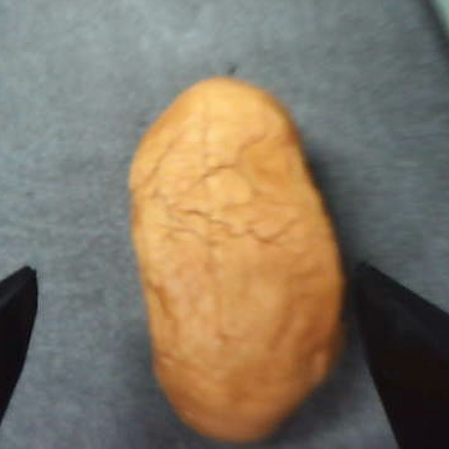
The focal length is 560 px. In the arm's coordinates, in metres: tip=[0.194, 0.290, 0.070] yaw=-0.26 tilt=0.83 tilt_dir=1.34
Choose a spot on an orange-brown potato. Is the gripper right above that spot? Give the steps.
Orange-brown potato: pixel (237, 251)
Going straight down, the gripper lands at: (199, 284)
Offset right in the image ≈ 0.008 m
Offset up in the image ≈ 0.007 m
Image right, in the arm's axes = (cos(yaw), sin(yaw)) = (cos(-0.26), sin(-0.26)) = (0.966, -0.257)
Image up, in the arm's axes = (-sin(yaw), cos(yaw)) = (0.257, 0.966)
Move = offset right · image right + offset up · image up = 0.008 · (0.966, -0.257) + 0.007 · (0.257, 0.966) = (0.010, 0.005) m
New position = tip + move = (0.194, 0.290) + (0.010, 0.005) = (0.204, 0.295) m
Distance to move = √(0.010² + 0.005²) = 0.011 m
Lined up (within 0.02 m)? 0.011 < 0.02, so yes
